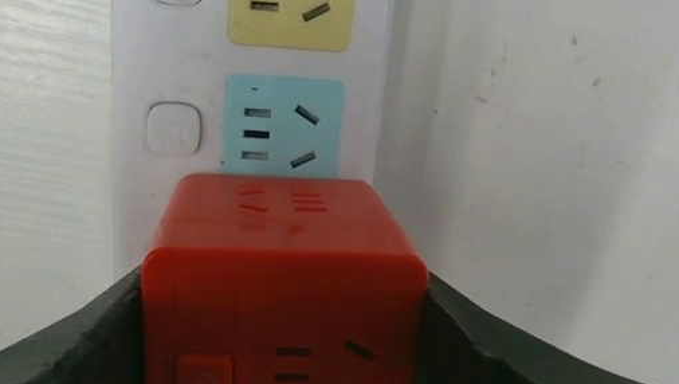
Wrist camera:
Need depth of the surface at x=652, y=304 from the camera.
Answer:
8.8 inches
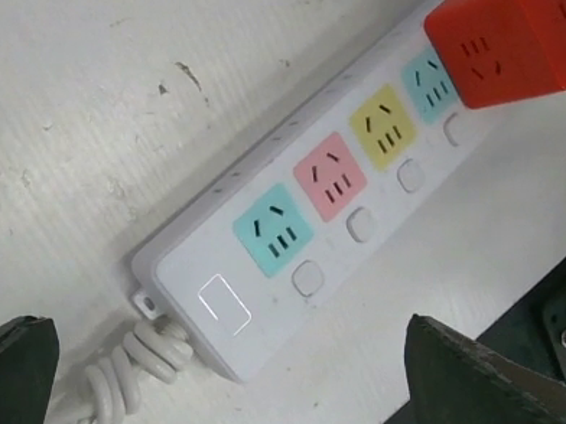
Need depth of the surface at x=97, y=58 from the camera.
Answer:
11.3 inches
